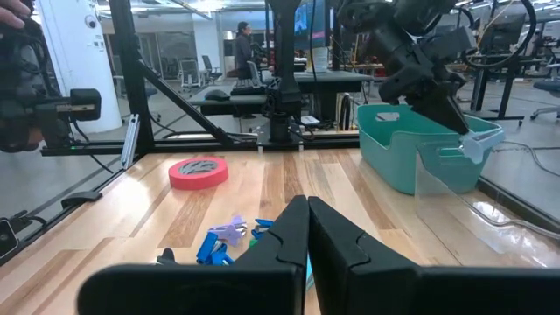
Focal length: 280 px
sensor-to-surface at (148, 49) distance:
4.26 m
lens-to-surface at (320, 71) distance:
1.33 m
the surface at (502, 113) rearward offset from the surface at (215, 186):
3.78 m
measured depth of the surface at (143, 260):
0.36 m
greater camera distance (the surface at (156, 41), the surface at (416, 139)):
the surface at (156, 41)
